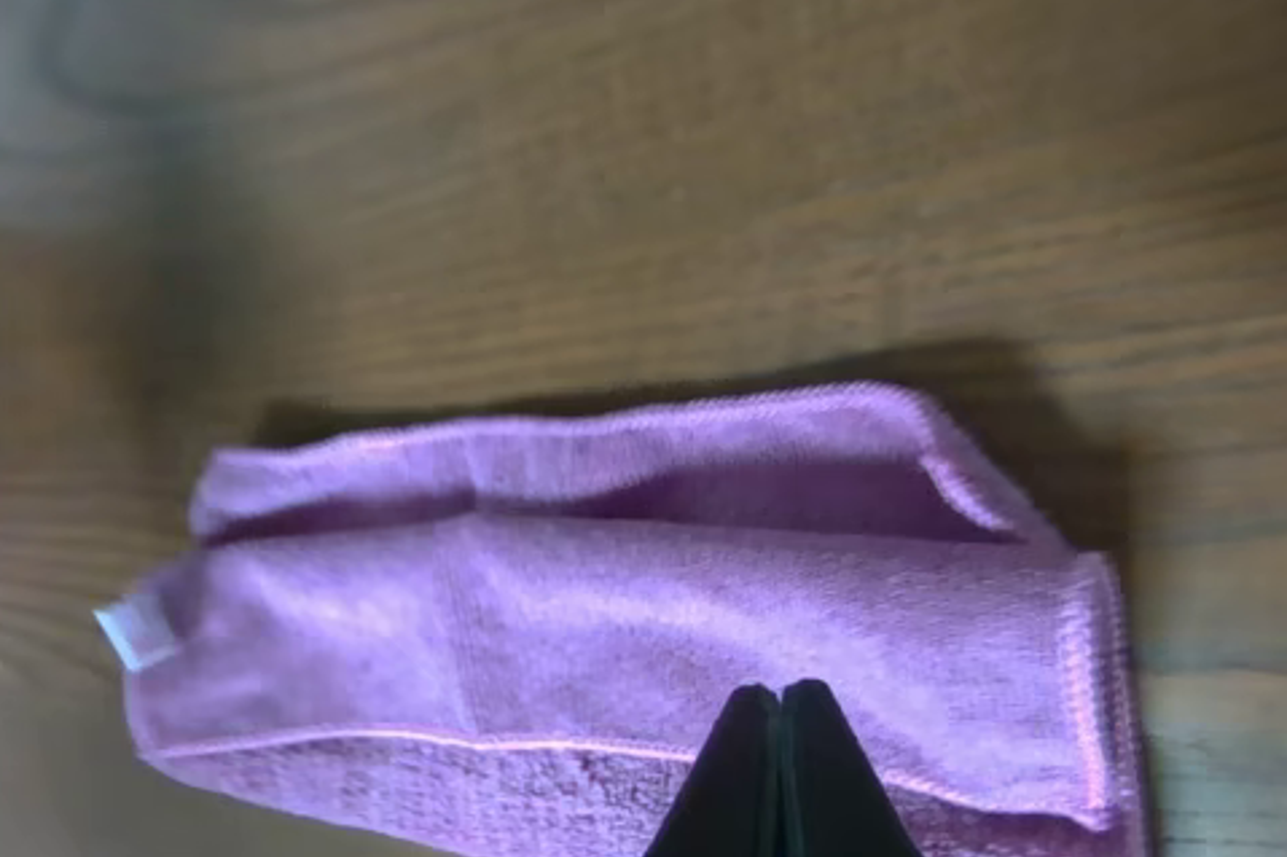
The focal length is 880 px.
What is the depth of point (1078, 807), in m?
0.167
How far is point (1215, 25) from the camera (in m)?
0.158
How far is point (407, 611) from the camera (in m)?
0.239
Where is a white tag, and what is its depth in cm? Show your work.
Position in the image: (135, 621)
Endpoints: (123, 600), (151, 661)
Apparent size = √((151 - 123)² + (661 - 600)²) = 67 px
Actual size ≈ 2.1 cm
Distance = focal length · actual size / apparent size = 880 · 2.1 / 67 = 27.6 cm
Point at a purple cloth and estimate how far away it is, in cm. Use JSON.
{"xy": [482, 597], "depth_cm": 22.7}
